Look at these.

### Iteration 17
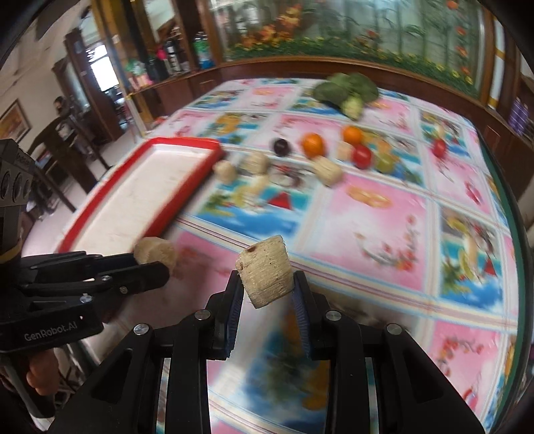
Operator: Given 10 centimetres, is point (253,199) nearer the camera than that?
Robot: No
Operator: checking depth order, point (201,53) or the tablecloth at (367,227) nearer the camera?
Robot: The tablecloth at (367,227)
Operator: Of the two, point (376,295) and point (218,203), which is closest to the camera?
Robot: Point (376,295)

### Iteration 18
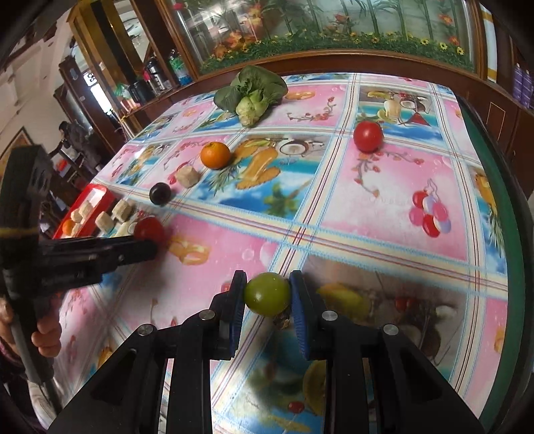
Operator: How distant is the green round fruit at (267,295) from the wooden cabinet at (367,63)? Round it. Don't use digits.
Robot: One hundred nine centimetres
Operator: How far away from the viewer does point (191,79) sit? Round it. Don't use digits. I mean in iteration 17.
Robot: One hundred thirteen centimetres
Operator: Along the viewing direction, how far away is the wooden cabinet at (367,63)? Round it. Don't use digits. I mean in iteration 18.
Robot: Sixty-seven centimetres

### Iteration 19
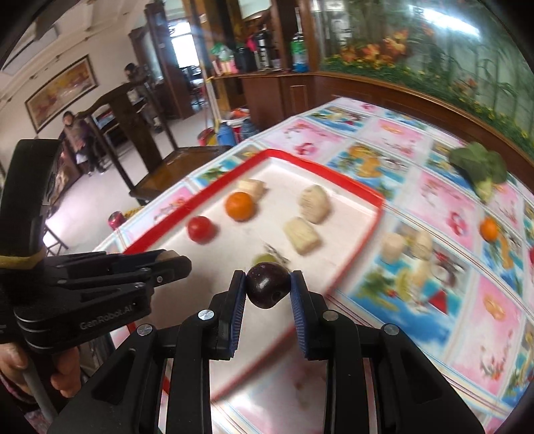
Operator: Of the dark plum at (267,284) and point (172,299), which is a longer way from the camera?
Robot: Point (172,299)

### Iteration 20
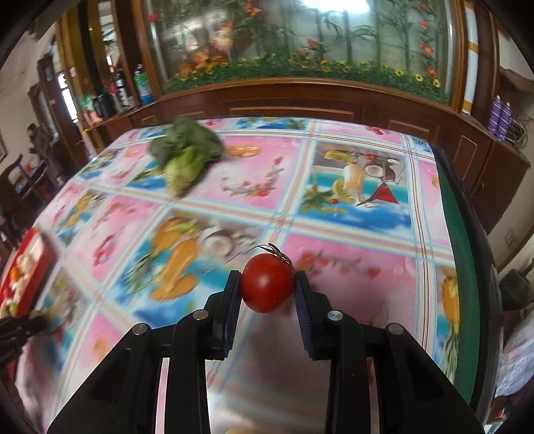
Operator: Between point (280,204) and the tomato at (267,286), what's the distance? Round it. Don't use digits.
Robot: Twelve centimetres

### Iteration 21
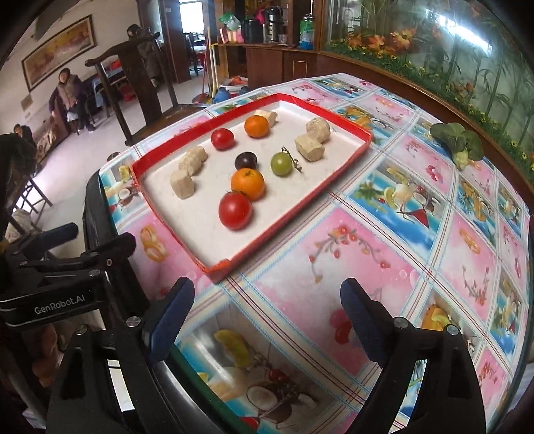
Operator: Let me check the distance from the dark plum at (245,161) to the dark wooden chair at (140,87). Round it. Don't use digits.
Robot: Ninety-five centimetres
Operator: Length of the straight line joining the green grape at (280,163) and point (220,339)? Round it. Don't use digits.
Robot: Eighteen centimetres
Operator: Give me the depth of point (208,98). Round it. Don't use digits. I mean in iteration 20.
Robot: Ninety-nine centimetres
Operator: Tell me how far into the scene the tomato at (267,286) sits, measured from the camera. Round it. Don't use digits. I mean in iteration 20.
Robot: Ten centimetres
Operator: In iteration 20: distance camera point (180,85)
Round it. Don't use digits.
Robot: One hundred centimetres
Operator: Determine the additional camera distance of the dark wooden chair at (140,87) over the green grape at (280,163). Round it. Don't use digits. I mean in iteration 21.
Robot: Forty-seven centimetres
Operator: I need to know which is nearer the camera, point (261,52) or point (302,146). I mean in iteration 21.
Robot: Point (302,146)
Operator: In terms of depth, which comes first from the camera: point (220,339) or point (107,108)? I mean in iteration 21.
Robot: Point (220,339)
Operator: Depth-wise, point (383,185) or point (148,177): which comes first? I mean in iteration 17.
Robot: Point (383,185)
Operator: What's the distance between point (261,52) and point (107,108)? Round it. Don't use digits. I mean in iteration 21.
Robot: Two hundred ninety-six centimetres
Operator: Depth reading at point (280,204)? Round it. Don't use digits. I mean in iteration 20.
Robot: Twenty-one centimetres
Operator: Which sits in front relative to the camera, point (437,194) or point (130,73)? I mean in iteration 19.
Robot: Point (437,194)
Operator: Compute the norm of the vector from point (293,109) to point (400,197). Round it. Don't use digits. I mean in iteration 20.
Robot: Ninety centimetres
